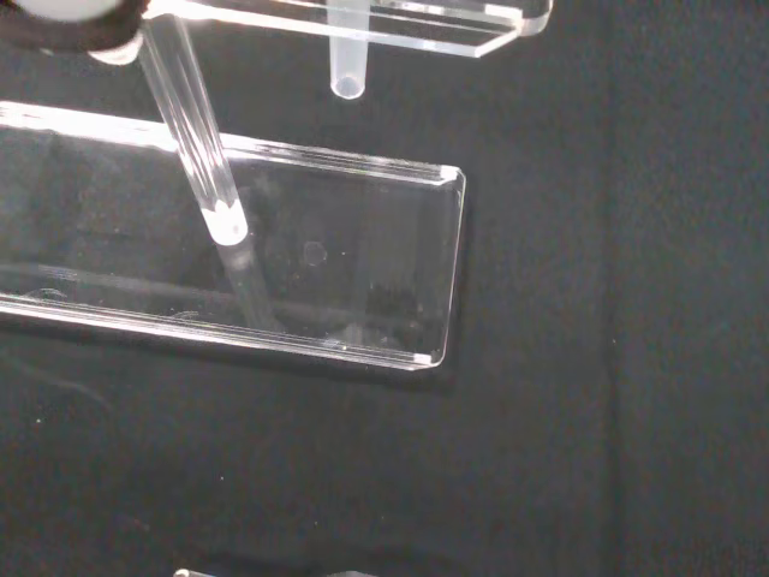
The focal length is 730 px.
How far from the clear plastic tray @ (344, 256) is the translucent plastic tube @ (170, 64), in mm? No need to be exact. 126mm
